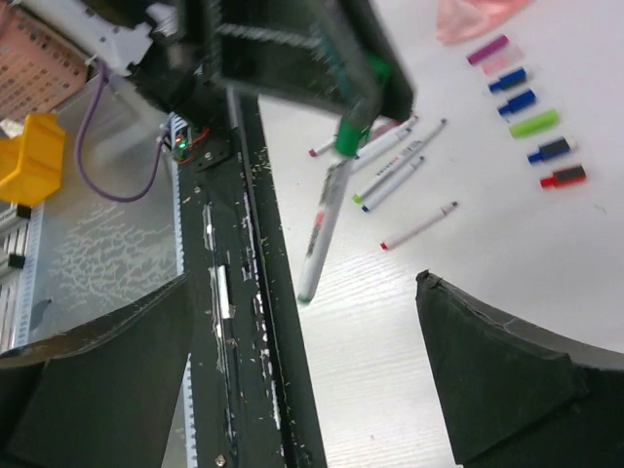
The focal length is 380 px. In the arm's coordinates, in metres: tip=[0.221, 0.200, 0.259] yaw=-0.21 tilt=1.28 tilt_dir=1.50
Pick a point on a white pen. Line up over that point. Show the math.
White pen: at (397, 239)
Going straight down, the gripper lands at: (422, 335)
Offset right in the picture: about -0.016 m
Offset up in the picture: about 0.098 m
Picture right, in the arm's axes = (cos(yaw), sin(yaw)) = (cos(-0.21), sin(-0.21)) = (0.978, -0.208)
Picture up, in the arm's axes = (-sin(yaw), cos(yaw)) = (0.208, 0.978)
Move = offset right * picture right + offset up * picture up = -0.016 * (0.978, -0.208) + 0.098 * (0.208, 0.978) = (0.005, 0.099) m
Goal = tip + move = (0.221, 0.200) + (0.005, 0.099) = (0.226, 0.299) m
Distance to move = sqrt(0.005^2 + 0.099^2) = 0.099 m
Lined up to begin with (within 0.02 m)? 0.099 >= 0.02, so no
